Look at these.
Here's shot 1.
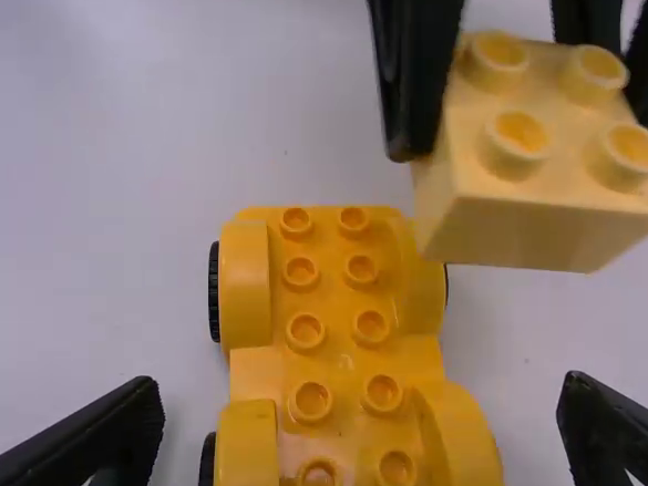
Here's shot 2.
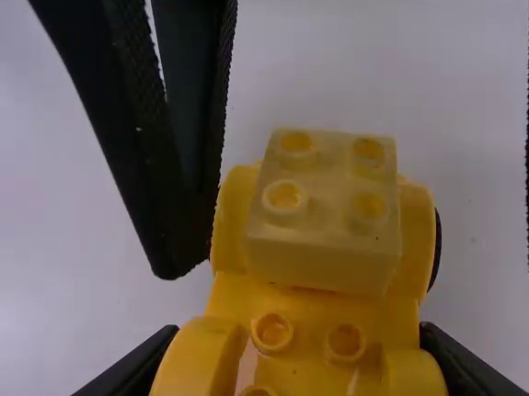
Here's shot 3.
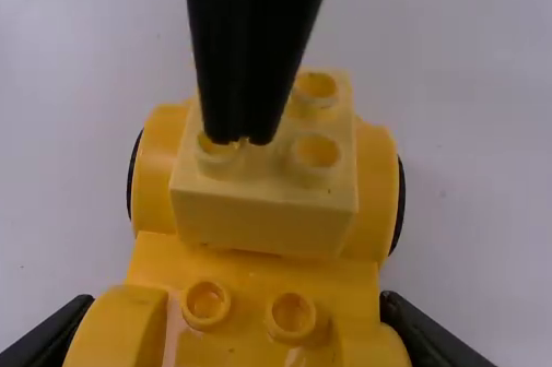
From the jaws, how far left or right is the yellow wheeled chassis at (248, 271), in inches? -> Right: 0.1 inches.
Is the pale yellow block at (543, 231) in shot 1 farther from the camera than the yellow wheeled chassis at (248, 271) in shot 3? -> No.
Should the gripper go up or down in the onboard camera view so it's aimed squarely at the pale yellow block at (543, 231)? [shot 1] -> Up.
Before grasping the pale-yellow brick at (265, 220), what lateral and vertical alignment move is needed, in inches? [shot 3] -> Right: 0.2 inches, up: 1.2 inches.
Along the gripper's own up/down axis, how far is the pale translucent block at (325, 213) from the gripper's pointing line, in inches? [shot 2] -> Up: 1.5 inches.
